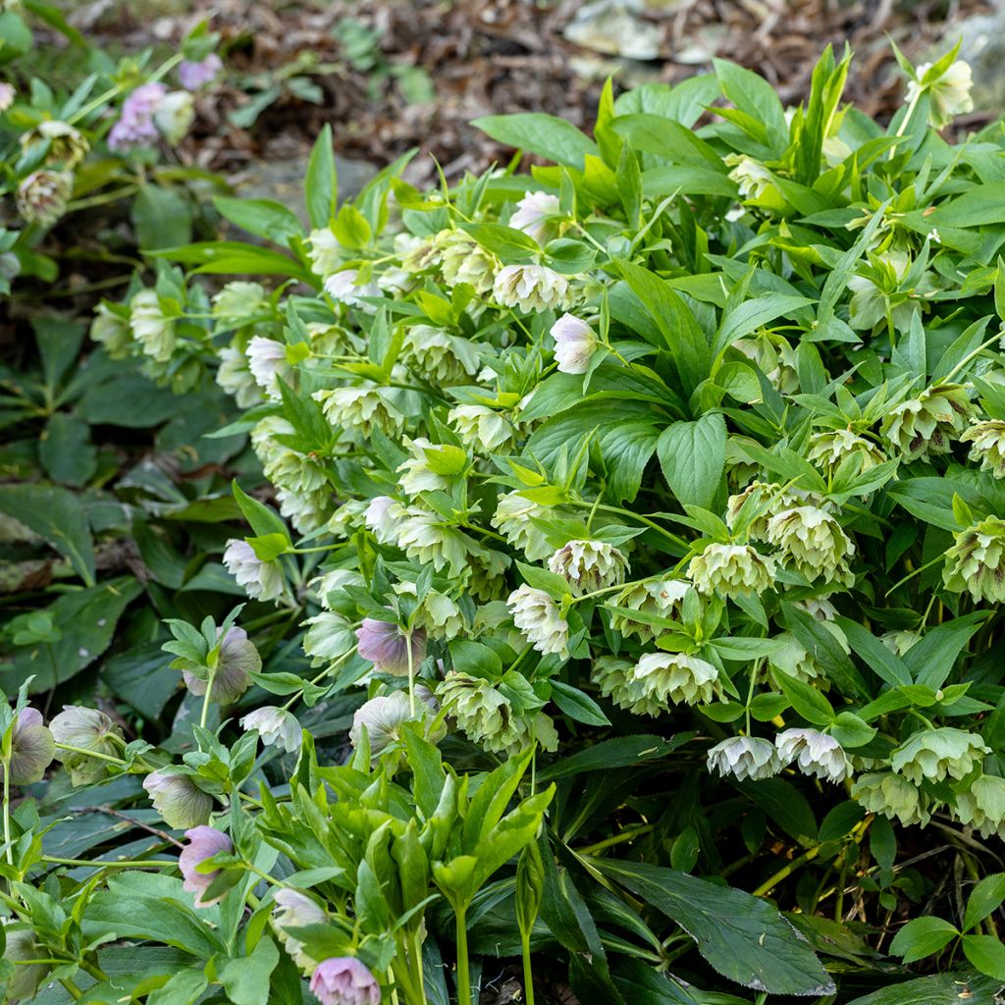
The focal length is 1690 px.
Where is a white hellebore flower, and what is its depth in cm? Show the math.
Pixel: (531, 288)
Edge pixels: (493, 285), (568, 291)
Apparent size = sqrt((568 - 493)^2 + (291 - 285)^2) = 75 px
Real size: about 5.7 cm
Distance from the camera = focal length * real size / apparent size = 1690 * 5.7 / 75 = 128.4 cm
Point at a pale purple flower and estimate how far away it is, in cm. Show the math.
Pixel: (197, 857)
Edge pixels: (195, 905), (207, 827)
Apparent size = sqrt((207 - 195)^2 + (905 - 827)^2) = 79 px
Real size: about 5.2 cm
Distance from the camera = focal length * real size / apparent size = 1690 * 5.2 / 79 = 111.2 cm
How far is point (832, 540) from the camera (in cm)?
116.4
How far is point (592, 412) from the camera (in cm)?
128.0
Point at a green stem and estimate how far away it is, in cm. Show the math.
Pixel: (112, 865)
Edge pixels: (42, 861), (176, 866)
Apparent size = sqrt((176 - 42)^2 + (866 - 861)^2) = 134 px
Real size: about 9.5 cm
Distance from the camera = focal length * real size / apparent size = 1690 * 9.5 / 134 = 119.8 cm
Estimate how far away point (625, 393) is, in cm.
127.3
